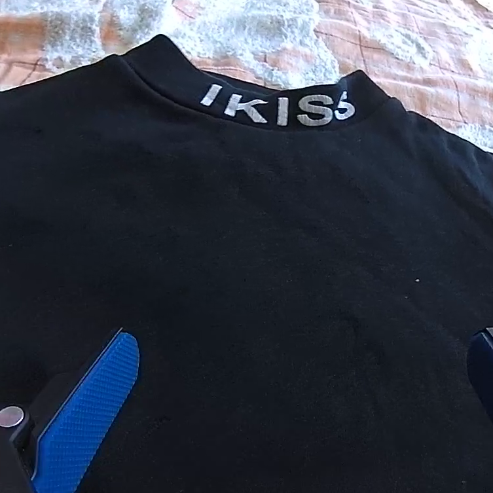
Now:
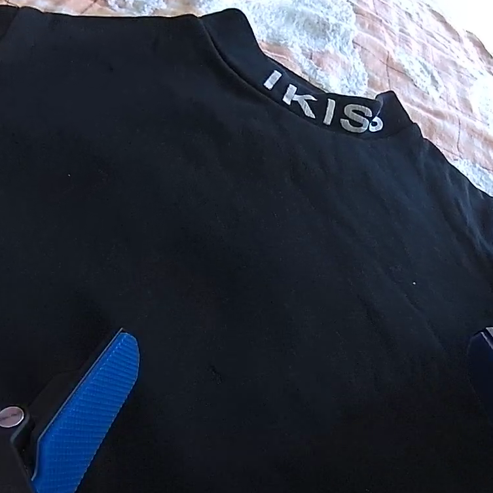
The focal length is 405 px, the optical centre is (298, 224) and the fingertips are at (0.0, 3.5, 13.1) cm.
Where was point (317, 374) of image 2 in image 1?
[280, 409]
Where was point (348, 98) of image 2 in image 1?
[303, 90]
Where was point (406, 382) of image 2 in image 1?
[404, 396]
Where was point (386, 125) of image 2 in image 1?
[358, 108]
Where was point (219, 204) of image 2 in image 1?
[150, 242]
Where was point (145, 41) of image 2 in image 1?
[69, 95]
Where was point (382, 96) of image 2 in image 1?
[346, 79]
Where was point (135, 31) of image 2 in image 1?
[60, 87]
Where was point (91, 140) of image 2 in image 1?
[21, 207]
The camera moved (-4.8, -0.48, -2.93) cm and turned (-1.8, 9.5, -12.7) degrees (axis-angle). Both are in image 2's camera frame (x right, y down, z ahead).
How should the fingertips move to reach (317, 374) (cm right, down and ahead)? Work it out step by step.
In image 1: (280, 409)
Lens distortion: large, but it mostly cancels out here
Without the rotation = (280, 409) rotated by (1.8, -9.5, 12.7) degrees = (173, 383)
Disparity in x = 173 - 317 = -144 px
Pixels from centre = 173 - 298 = -125 px
Depth = (focal length × move right - pixels from centre × move ahead) / disparity = (405 × (-4.8) - (-125) × (-2.93)) / (-144) = (-1944 - 366.25) / (-144) = -2310.25 / (-144) = 16.0 cm
Right of the camera ≈ 0.8 cm
Down from the camera ≈ 6.3 cm
Offset = (right, down, depth) - fingertips = (0.8, 6.3, 16.0) - (0.0, 3.5, 13.1) = (0.8, 2.8, 2.9) cm
Between the fingers? no
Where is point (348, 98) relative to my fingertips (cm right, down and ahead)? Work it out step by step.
In image 1: (303, 90)
Lens distortion: small
Without the rotation = (303, 90) rotated by (1.8, -9.5, 12.7) degrees = (267, 72)
Disparity in x = 267 - 348 = -81 px
Pixels from centre = 267 - 298 = -31 px
Depth = (focal length × move right - pixels from centre × move ahead) / disparity = (405 × (-4.8) - (-31) × (-2.93)) / (-81) = (-1944 - 90.83) / (-81) = -2034.83 / (-81) = 25.1 cm
Right of the camera ≈ 3.2 cm
Down from the camera ≈ -8.1 cm
Offset = (right, down, depth) - fingertips = (3.2, -8.1, 25.1) - (0.0, 3.5, 13.1) = (3.2, -11.6, 12.0) cm
Between the fingers? no
